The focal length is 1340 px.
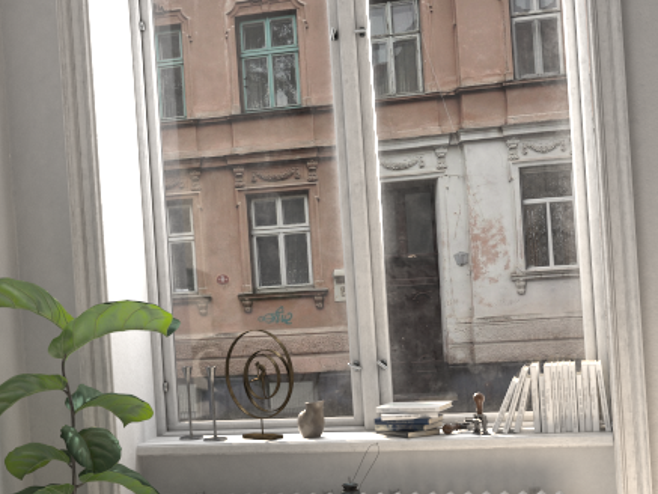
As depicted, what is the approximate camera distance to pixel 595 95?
4.63 m

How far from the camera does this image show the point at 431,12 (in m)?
5.26

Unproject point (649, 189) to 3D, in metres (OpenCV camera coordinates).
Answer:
(1.06, -0.19, 4.60)

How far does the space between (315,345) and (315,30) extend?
4.10 feet

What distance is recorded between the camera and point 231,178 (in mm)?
5412

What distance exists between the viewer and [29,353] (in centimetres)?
504

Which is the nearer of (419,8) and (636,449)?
(636,449)

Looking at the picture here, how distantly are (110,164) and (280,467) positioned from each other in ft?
4.39

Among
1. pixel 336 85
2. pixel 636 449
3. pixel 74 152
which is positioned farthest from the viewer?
pixel 336 85

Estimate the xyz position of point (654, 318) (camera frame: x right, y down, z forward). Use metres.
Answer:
(1.07, 0.24, 4.60)

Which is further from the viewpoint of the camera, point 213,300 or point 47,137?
point 213,300

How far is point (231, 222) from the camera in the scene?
541 centimetres

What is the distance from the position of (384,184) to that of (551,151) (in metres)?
0.64

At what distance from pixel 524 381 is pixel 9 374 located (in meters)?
1.90

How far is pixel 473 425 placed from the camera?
5054 millimetres

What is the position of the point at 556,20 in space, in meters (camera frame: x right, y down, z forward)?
(0.84, -0.85, 5.16)

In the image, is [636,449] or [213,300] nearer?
[636,449]

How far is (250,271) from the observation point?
5396mm

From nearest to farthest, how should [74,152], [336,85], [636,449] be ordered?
[636,449] < [74,152] < [336,85]

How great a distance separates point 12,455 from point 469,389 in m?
1.77

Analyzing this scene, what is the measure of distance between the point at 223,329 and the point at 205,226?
42 cm

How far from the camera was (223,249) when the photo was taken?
5.42 m

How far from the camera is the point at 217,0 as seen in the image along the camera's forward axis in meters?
5.42
